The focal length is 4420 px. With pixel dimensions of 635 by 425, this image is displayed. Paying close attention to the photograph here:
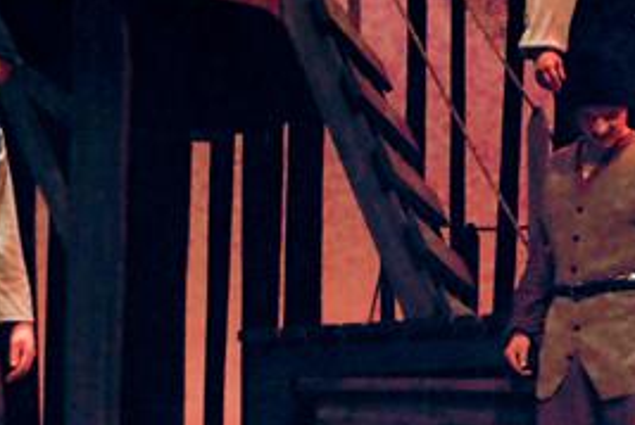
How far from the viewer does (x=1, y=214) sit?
45.2 ft

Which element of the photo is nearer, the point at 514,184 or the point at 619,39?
the point at 619,39

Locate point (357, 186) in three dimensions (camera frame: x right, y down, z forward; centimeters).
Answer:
(16, -10, 1710)

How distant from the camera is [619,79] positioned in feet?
47.4

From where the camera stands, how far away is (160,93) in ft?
58.4

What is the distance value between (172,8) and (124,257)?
1372 millimetres

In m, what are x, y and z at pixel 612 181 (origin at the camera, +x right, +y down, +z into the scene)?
(0.92, -0.10, 13.76)

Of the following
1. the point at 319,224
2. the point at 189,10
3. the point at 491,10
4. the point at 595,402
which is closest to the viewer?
the point at 595,402

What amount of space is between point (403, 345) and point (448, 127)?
10617 mm

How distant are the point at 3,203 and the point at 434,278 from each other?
4117 millimetres

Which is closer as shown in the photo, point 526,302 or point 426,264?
point 526,302

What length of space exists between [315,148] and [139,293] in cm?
482

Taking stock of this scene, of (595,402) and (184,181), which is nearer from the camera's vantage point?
(595,402)

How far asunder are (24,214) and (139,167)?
82.9 inches

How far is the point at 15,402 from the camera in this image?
1773 cm

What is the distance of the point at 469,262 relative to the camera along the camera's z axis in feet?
74.4

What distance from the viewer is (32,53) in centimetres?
1704

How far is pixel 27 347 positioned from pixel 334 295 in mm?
13498

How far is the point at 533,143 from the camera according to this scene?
1735 cm

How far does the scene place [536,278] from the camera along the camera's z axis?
14.0m

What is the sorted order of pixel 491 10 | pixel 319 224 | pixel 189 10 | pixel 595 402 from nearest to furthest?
pixel 595 402, pixel 189 10, pixel 319 224, pixel 491 10

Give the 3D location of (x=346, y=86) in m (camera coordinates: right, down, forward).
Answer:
(0.11, -0.49, 17.20)

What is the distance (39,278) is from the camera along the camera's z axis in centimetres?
2585
